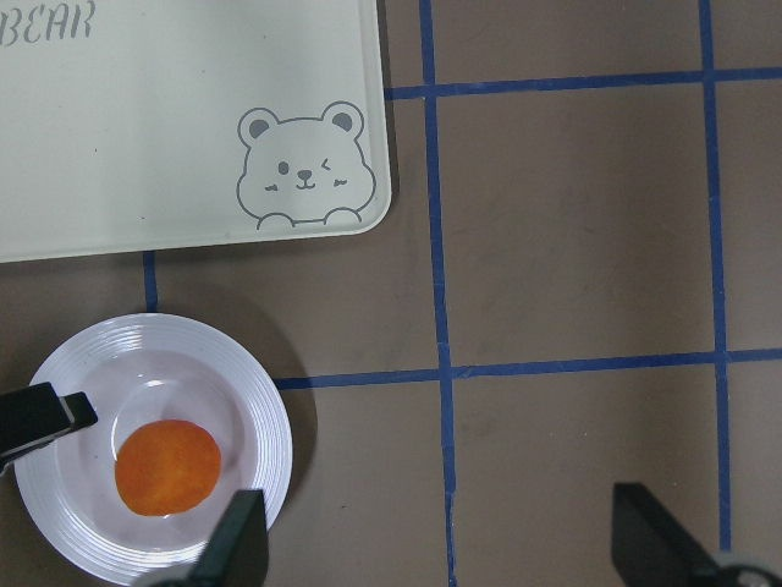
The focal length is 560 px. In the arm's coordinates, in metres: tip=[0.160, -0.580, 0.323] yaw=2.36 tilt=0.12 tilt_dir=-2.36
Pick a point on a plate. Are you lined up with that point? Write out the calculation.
Plate: pixel (144, 367)
Where the gripper would land: (409, 371)
Gap right in the picture ≈ -0.219 m
Gap up in the picture ≈ 0.009 m
Picture right, in the arm's axes = (cos(yaw), sin(yaw)) = (cos(2.36), sin(2.36)) = (-0.710, 0.704)
Picture up, in the arm's axes = (-sin(yaw), cos(yaw)) = (-0.704, -0.710)
Move = gap right × picture right + gap up × picture up = -0.219 × (-0.710, 0.704) + 0.009 × (-0.704, -0.710) = (0.149, -0.161) m
Goal = tip + move = (0.160, -0.580) + (0.149, -0.161) = (0.309, -0.741) m
Length of the move = √(0.149² + (-0.161)²) = 0.219 m
Lined up (within 0.02 m)? 0.219 ≥ 0.02, so no
